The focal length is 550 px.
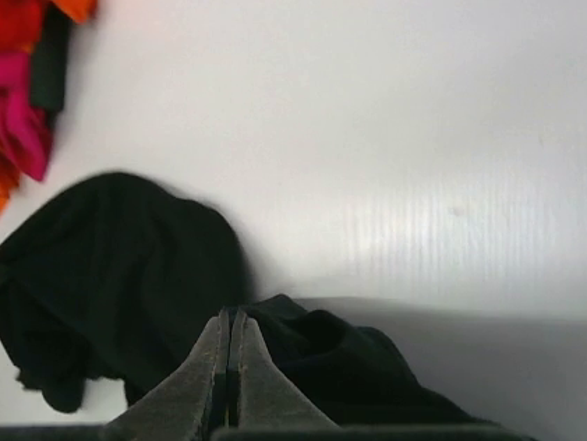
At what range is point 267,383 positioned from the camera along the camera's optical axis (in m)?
0.095

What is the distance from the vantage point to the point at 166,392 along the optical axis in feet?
0.295

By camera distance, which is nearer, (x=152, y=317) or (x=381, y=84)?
(x=381, y=84)

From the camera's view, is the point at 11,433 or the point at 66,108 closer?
the point at 11,433

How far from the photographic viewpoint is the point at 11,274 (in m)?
0.473

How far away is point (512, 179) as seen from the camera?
296mm

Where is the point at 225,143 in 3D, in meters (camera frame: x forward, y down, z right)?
(0.430, -0.060, -0.054)

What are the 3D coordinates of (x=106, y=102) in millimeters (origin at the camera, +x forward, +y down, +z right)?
(539, -117, -186)

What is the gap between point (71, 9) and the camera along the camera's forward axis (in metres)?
0.526

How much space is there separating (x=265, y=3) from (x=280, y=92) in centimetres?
7.1

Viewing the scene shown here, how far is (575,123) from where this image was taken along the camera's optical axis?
0.280 m

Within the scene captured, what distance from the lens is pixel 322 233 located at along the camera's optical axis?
0.368m

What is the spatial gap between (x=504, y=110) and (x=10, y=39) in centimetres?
45.2

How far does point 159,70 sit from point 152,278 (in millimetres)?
187

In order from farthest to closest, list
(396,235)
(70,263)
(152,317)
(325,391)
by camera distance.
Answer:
(70,263)
(152,317)
(396,235)
(325,391)

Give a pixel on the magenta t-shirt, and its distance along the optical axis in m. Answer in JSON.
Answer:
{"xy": [16, 94], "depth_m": 0.537}

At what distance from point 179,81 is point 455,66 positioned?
9.58 inches

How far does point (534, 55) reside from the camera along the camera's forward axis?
293mm
